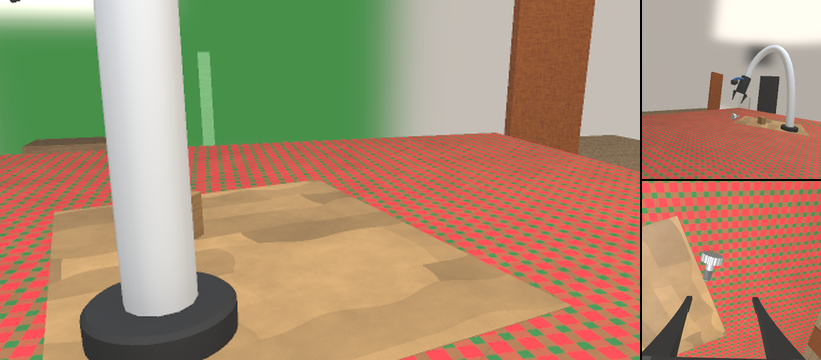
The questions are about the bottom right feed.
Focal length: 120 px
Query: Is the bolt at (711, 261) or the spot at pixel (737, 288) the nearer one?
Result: The bolt at (711, 261).
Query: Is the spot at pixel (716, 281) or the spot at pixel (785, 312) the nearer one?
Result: The spot at pixel (716, 281).
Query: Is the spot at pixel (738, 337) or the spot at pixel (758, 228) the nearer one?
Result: The spot at pixel (758, 228).
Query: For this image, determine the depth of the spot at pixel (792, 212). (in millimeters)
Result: 239 mm.
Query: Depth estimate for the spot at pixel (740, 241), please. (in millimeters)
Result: 232 mm.
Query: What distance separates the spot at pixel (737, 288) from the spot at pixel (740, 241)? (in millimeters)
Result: 106 mm.
